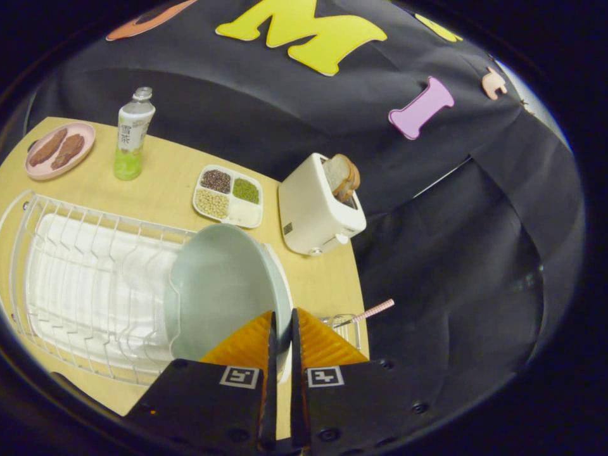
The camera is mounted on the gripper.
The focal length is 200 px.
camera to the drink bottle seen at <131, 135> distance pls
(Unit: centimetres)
Looks like 19.6 centimetres.
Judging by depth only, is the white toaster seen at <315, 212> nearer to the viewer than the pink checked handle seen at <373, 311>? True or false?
False
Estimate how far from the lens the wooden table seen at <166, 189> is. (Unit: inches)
Maybe 14.0 inches.
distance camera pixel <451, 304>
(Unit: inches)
22.0 inches or so.
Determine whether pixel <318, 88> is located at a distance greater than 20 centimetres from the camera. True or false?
True
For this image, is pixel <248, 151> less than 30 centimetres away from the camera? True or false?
False
